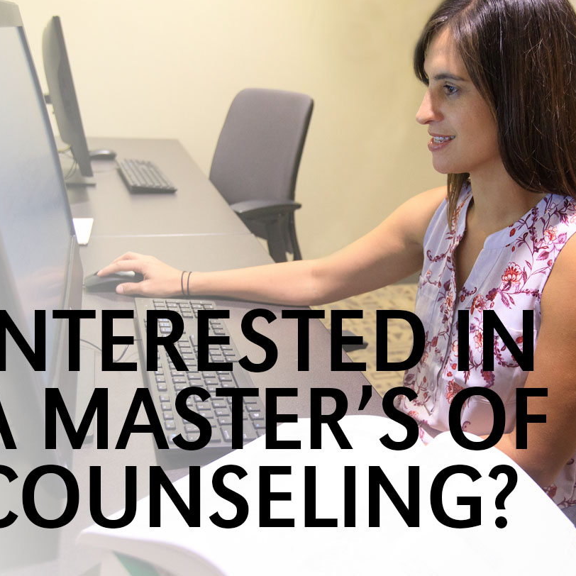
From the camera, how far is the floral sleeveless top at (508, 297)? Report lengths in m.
1.29
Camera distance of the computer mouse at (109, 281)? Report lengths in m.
1.54
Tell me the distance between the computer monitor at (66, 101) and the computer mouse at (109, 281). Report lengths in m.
0.74
